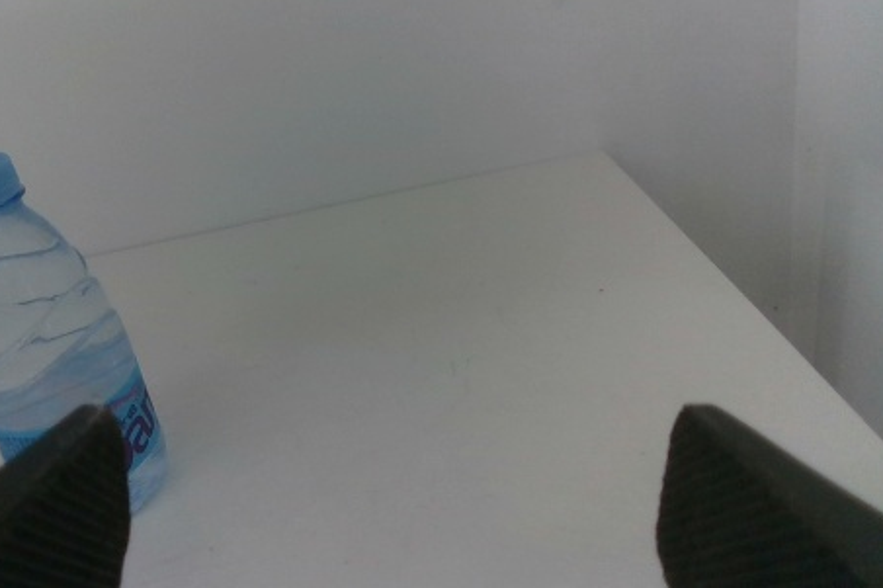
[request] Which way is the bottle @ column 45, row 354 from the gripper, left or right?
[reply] left
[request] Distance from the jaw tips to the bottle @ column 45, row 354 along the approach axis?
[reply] 7.9 inches
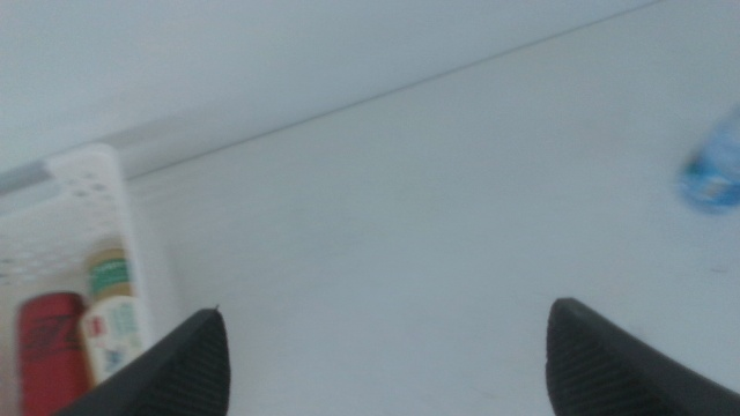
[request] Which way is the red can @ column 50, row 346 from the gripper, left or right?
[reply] left
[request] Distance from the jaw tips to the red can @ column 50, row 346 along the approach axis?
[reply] 10.6 inches
